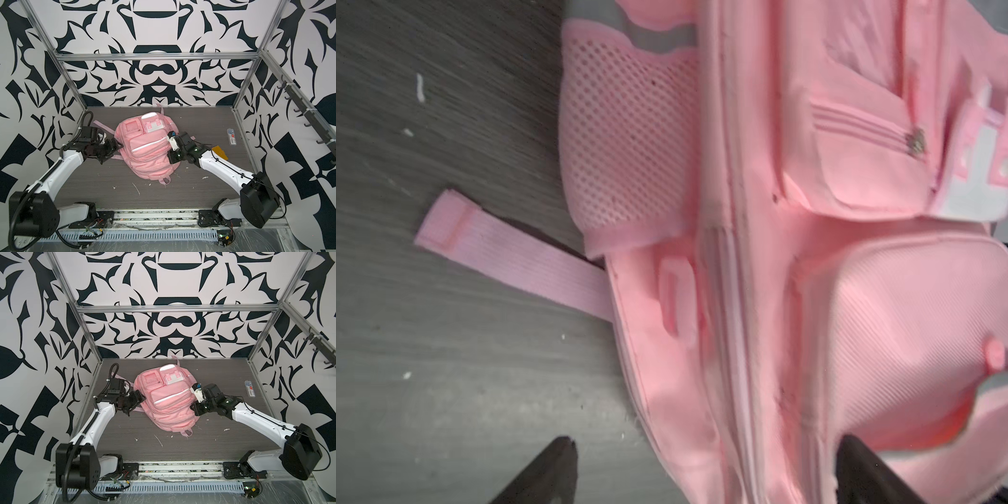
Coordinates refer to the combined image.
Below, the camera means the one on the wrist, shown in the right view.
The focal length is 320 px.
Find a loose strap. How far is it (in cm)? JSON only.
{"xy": [510, 253], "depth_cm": 16.2}
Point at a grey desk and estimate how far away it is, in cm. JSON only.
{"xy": [357, 347], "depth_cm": 13.6}
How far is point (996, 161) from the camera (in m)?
0.218
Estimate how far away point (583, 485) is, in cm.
21.1
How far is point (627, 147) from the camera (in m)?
0.122
